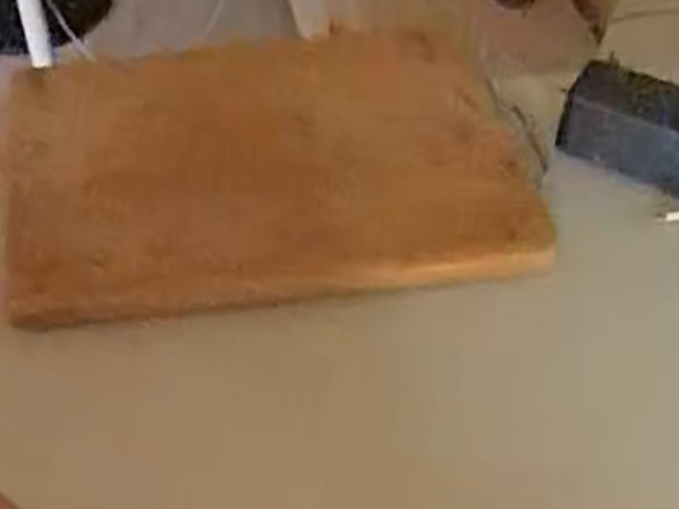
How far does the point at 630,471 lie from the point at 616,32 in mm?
406

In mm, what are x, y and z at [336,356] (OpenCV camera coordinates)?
(-2, 75, 744)

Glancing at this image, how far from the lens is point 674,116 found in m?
0.72

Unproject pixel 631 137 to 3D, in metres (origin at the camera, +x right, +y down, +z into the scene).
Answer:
(0.198, -0.077, 0.729)

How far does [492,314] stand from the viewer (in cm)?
70.1

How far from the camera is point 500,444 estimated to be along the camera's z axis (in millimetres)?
757

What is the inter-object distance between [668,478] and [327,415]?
0.25 metres

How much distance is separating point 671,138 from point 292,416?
33.0cm

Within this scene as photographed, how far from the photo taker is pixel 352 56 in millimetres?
828

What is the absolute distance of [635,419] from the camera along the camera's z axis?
0.74m

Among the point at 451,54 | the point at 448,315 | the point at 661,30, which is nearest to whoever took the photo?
the point at 448,315

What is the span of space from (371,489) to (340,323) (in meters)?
0.15

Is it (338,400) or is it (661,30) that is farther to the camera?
(661,30)

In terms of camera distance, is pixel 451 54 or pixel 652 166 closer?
pixel 652 166

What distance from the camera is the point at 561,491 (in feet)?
2.51

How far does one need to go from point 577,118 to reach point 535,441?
230 millimetres

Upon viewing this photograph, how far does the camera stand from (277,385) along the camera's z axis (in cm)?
76.4

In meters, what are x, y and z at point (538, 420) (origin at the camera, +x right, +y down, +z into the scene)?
(0.143, 0.121, 0.745)

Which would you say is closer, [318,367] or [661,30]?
[318,367]

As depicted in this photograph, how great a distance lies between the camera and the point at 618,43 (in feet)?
3.16

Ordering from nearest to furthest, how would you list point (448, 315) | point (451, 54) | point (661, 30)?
point (448, 315) < point (451, 54) < point (661, 30)

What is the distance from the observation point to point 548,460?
75.8cm

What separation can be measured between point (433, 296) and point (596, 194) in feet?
0.45
